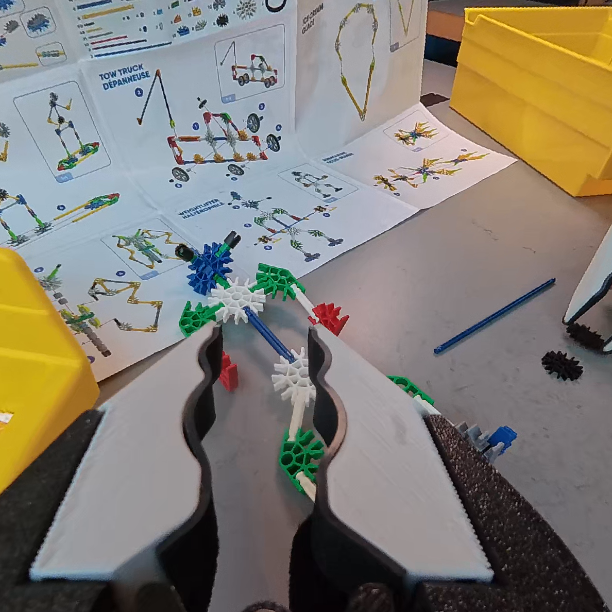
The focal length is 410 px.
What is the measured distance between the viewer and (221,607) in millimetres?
151

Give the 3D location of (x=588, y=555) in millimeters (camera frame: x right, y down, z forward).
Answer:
(128, 115, 186)

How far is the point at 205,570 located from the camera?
0.510 feet

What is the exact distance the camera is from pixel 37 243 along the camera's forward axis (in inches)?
12.69

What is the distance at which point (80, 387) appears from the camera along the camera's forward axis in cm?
17.7

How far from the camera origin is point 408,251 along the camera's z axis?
0.367 metres

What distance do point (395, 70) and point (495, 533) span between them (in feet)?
1.791

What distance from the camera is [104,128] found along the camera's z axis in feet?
1.233

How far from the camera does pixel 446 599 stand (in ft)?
0.184

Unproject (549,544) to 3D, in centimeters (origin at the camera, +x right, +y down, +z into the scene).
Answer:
(3.9, 3.9, 6.6)

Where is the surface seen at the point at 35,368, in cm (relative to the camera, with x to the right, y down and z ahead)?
(-12.6, 2.9, 17.9)

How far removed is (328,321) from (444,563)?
208mm

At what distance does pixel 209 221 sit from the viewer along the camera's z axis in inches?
14.81

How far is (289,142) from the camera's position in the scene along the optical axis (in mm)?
486
